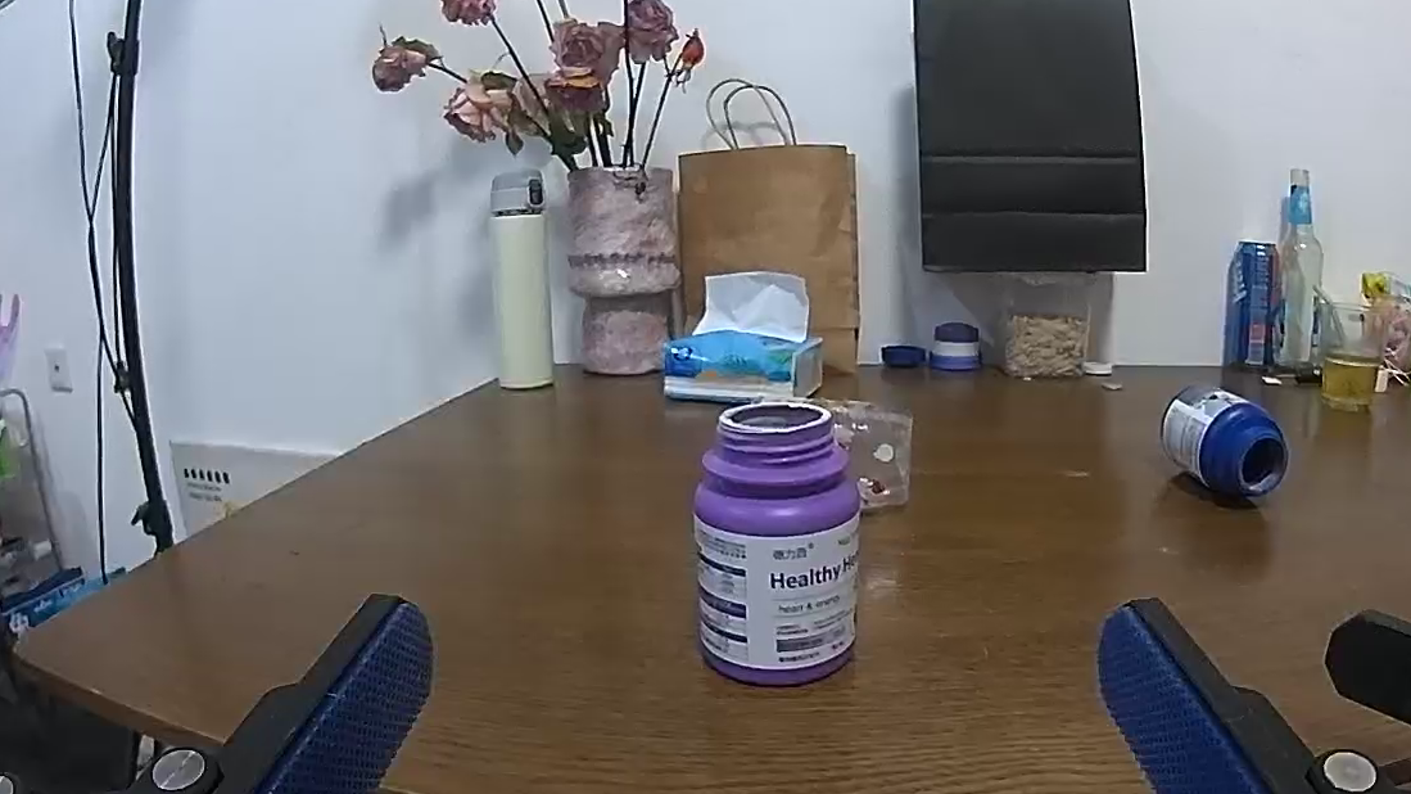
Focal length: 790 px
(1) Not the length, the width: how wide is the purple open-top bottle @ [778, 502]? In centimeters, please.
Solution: 5.8 cm
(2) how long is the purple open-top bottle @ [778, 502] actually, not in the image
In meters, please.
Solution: 0.108 m
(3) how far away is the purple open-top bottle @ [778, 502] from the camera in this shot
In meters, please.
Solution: 0.273 m
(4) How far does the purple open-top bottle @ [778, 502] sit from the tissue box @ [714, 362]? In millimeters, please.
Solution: 478 mm
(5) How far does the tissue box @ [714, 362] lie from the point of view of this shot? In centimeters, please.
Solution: 74.5 cm
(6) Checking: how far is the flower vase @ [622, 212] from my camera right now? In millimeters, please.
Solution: 858 mm
